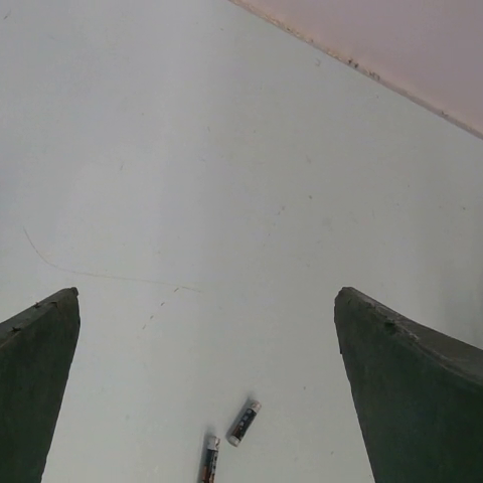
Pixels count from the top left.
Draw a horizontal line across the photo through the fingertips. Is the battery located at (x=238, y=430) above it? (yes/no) no
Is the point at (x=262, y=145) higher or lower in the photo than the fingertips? higher
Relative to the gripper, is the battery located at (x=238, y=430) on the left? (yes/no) no
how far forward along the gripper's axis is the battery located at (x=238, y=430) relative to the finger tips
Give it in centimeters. about 3.6 centimeters
